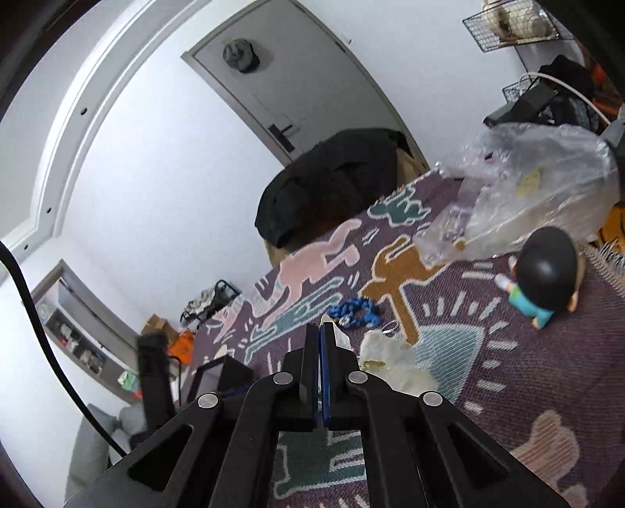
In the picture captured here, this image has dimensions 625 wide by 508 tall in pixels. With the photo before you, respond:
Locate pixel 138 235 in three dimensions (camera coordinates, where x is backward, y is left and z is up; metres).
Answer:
(-1.723, 1.595, 0.300)

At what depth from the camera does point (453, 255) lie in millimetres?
222

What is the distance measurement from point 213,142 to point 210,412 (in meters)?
1.794

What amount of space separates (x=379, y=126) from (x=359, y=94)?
0.882 feet

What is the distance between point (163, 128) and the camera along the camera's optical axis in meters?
1.298

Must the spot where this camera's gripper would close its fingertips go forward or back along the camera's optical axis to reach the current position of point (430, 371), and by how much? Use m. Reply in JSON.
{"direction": "forward", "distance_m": 0.070}

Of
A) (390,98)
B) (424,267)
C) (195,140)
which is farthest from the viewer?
(195,140)

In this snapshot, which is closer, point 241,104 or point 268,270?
point 241,104

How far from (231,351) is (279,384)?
17.97 inches

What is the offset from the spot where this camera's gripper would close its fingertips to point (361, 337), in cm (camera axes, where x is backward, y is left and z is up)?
(-16.0, -5.5, -4.9)

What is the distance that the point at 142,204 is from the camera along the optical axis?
5.182 feet

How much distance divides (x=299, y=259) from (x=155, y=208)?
176.4 centimetres

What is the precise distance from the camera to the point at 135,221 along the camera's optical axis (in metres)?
1.649

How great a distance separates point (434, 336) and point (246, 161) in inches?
65.41

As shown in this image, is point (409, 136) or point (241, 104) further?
point (409, 136)

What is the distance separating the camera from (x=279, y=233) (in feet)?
2.169

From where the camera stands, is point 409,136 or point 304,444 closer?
point 304,444

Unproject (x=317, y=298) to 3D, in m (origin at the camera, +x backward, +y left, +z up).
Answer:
(-0.411, -0.003, -0.050)

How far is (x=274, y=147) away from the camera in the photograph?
1484mm

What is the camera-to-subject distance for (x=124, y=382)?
2466 millimetres

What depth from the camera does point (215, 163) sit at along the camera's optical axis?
4.941ft

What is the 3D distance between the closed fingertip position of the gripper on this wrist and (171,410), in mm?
132

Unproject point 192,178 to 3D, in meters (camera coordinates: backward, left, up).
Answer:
(-1.541, 0.927, 0.679)

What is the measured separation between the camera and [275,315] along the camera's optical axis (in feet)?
1.516

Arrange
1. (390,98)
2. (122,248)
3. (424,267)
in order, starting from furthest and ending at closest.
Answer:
(122,248) > (390,98) > (424,267)

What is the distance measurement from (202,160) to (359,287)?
164.6cm

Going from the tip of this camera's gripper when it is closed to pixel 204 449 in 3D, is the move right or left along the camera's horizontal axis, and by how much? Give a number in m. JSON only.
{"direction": "left", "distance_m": 0.033}
